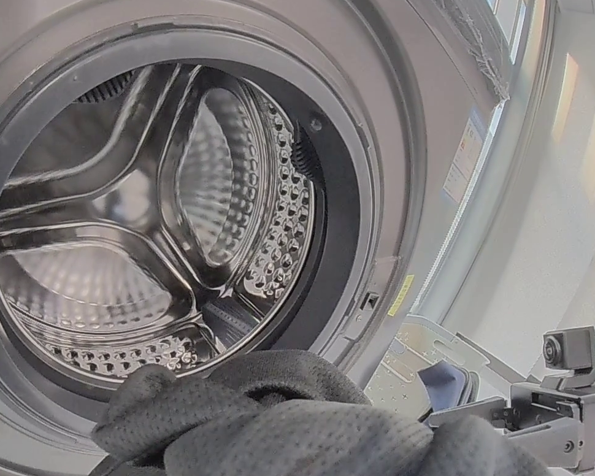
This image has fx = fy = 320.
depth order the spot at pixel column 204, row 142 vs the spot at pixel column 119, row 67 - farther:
The spot at pixel column 204, row 142.
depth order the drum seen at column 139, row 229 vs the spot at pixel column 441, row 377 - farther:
The spot at pixel column 441, row 377.
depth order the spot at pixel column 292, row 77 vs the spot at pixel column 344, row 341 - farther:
The spot at pixel column 344, row 341.
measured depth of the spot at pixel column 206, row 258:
545 millimeters.
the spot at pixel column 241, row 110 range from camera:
512 millimeters.
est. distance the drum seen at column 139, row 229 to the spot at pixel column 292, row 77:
346 millimeters.
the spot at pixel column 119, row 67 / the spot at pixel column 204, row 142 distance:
371 millimeters.
